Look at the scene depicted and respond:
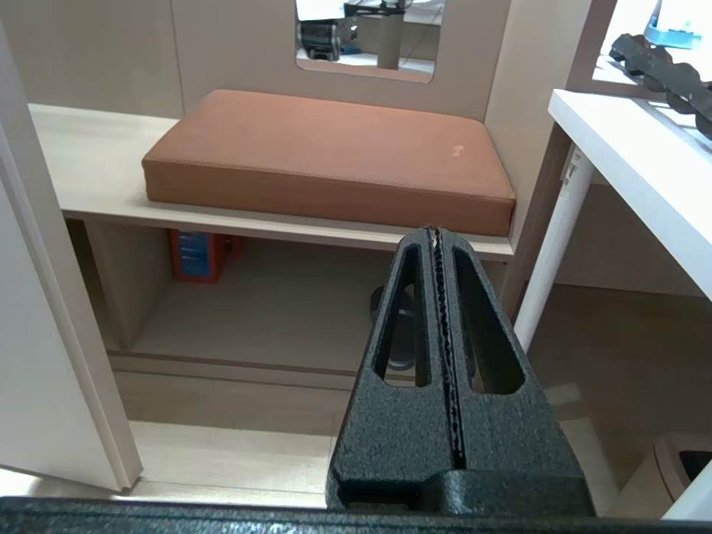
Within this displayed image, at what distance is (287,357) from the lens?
1.110 m

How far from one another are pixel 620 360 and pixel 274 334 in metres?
0.913

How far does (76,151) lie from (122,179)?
0.178 m

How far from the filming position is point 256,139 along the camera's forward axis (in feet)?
3.129

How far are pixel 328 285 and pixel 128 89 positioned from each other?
0.701 m

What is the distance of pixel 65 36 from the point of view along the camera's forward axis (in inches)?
45.47

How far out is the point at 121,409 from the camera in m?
0.805

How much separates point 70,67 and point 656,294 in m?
1.794

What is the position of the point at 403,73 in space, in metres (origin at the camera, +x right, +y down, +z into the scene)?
(0.116, -0.476, 1.165)

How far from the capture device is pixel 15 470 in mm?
903

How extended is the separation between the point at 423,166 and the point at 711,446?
2.177ft

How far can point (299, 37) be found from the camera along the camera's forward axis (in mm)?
1134

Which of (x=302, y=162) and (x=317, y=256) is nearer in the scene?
(x=302, y=162)

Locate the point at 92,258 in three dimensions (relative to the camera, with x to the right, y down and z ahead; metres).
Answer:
(-0.576, -0.018, 1.074)

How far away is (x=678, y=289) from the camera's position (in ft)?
4.870

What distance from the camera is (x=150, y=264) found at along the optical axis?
1.162m

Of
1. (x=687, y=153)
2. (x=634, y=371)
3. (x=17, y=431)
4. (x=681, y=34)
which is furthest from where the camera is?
(x=634, y=371)

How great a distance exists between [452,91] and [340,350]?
0.695 meters

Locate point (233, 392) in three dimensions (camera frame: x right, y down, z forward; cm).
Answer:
(-27.2, 28.2, 107.8)

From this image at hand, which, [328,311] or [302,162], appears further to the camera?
[328,311]

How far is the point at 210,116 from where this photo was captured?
3.394 feet

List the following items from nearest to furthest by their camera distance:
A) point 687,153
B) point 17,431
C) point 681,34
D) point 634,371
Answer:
1. point 687,153
2. point 17,431
3. point 681,34
4. point 634,371
